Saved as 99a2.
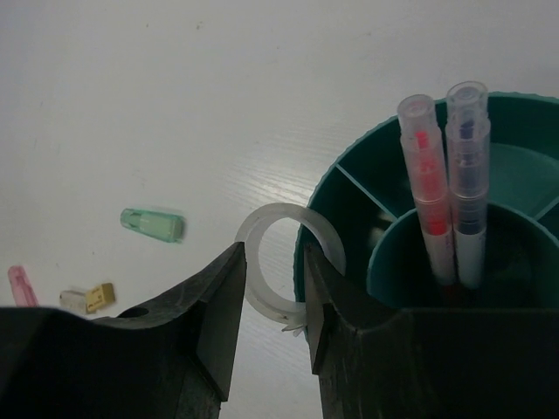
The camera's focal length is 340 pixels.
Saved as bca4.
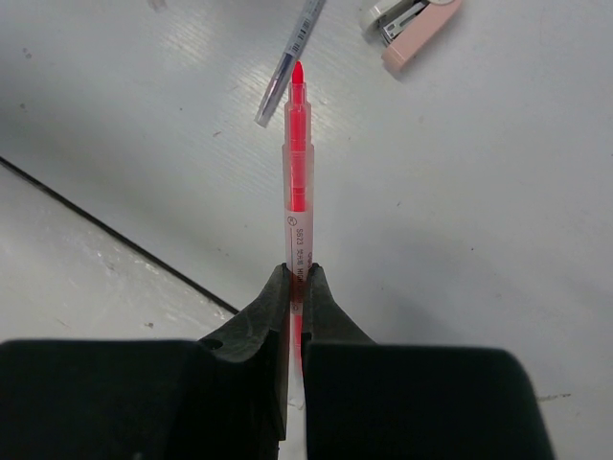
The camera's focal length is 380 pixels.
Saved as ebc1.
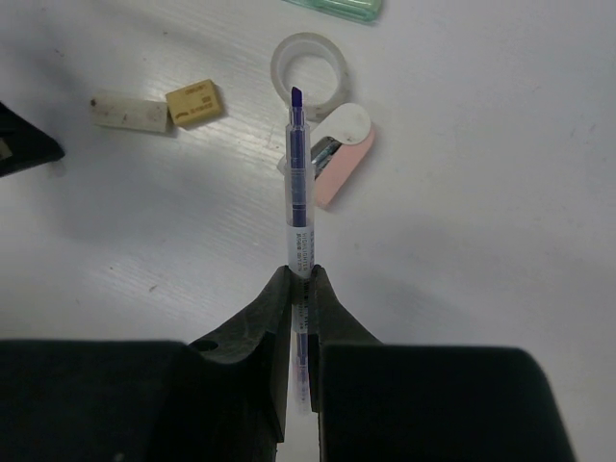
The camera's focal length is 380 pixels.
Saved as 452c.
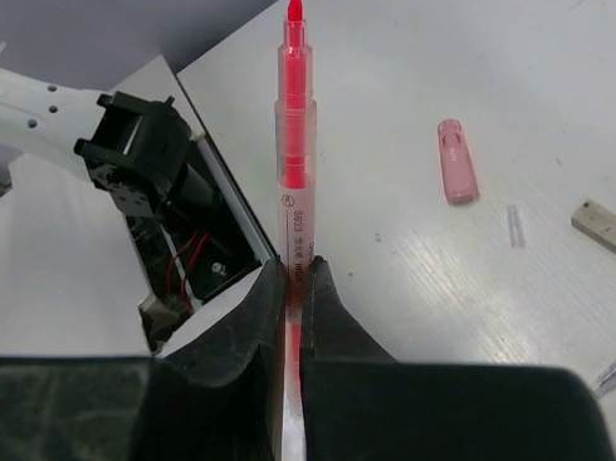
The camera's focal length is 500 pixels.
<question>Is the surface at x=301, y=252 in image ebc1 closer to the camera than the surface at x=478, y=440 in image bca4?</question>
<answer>No</answer>
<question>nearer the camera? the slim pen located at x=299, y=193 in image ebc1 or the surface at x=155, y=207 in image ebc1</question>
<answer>slim pen located at x=299, y=193 in image ebc1</answer>
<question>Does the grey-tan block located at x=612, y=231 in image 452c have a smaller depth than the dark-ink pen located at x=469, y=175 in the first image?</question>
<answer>No</answer>
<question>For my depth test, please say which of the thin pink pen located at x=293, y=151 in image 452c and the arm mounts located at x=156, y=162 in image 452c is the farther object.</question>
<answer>arm mounts</answer>
